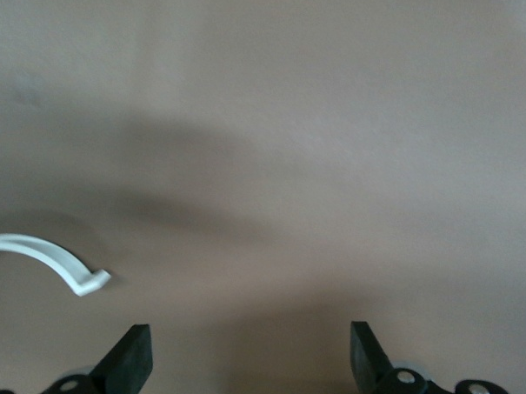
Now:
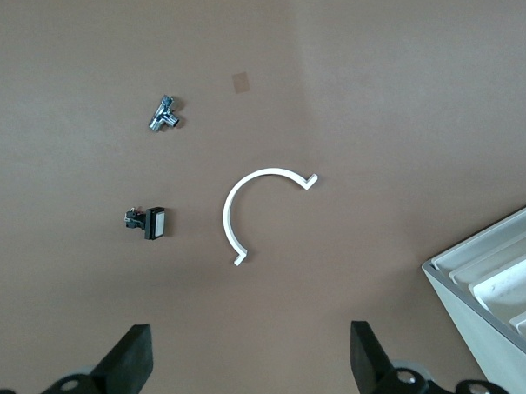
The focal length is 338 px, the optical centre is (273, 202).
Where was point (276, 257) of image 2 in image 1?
[8, 366]
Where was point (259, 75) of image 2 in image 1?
[62, 91]
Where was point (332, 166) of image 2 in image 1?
[137, 268]
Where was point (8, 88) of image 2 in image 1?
out of view
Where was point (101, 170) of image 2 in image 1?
out of view
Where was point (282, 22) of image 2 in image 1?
[128, 25]
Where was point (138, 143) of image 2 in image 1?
out of view
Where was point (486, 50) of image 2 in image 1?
[402, 194]
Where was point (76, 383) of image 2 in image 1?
on the gripper
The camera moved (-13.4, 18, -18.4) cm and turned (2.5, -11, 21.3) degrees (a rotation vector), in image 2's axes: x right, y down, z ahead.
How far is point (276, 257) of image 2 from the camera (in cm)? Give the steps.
In image 1: (8, 366)
Lens distortion: small
Corrected for the turn = (8, 366) rotated by (-2.5, 11, -21.3) degrees = (164, 435)
Parallax in y = 435 - 257 = 178 px
Pixels from centre = 435 - 202 = 233 px
Depth = (focal length * move down - pixels from centre * move ahead) / parallax = (338 * 18 - 233 * (-18.4)) / 178 = (6084 - (-4287.2)) / 178 = 10371.2 / 178 = 58.3 cm
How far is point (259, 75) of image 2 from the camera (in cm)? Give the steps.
In image 1: (62, 91)
Lens distortion: small
Corrected for the turn = (62, 91) rotated by (-2.5, 11, -21.3) degrees = (124, 181)
Parallax in x = 124 - 259 = -135 px
Pixels from centre = 124 - 273 = -149 px
Depth = (focal length * move right - pixels from centre * move ahead) / parallax = (338 * (-13.4) - (-149) * (-18.4)) / (-135) = (-4529.2 - 2741.6) / (-135) = -7270.8 / (-135) = 53.9 cm
